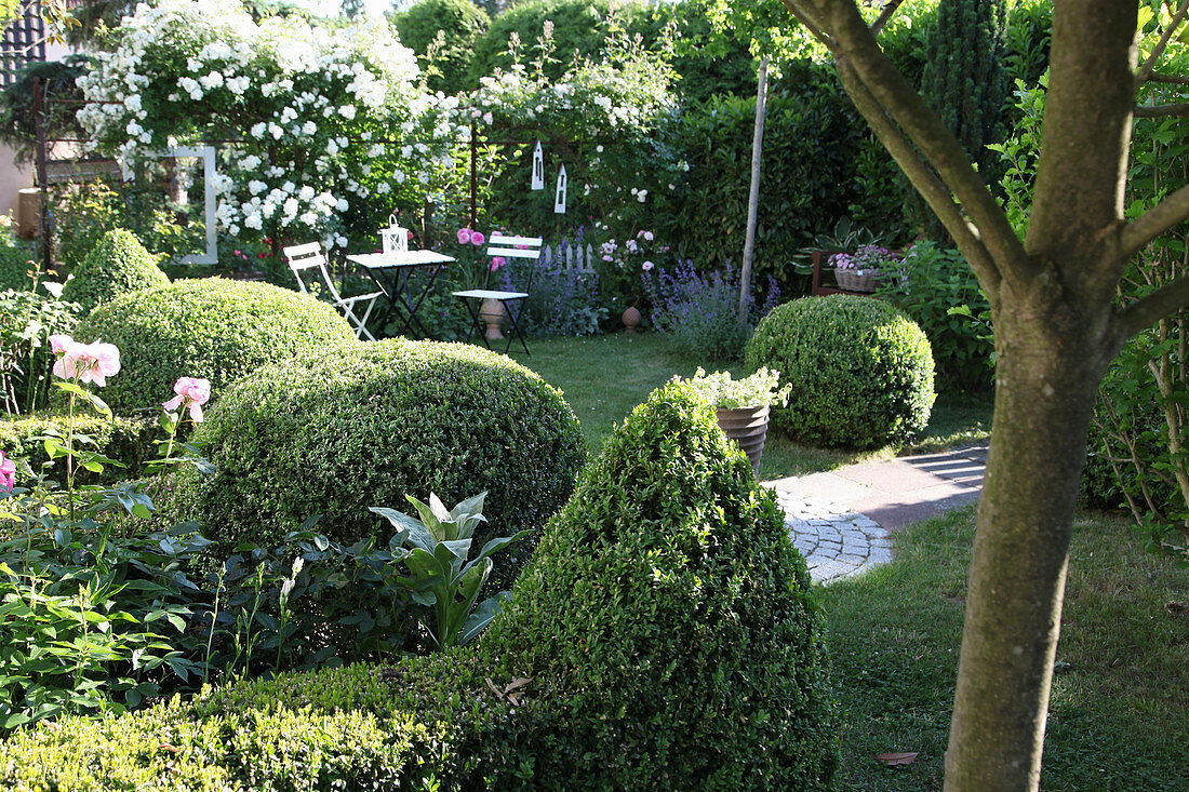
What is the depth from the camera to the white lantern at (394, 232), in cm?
823.4
